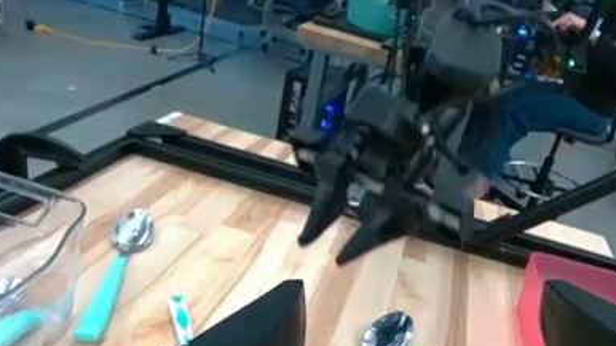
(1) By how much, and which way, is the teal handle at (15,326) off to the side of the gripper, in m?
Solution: 0.292 m to the left
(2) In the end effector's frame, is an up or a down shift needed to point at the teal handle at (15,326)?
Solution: down
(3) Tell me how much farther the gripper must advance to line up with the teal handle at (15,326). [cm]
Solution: 24.6 cm
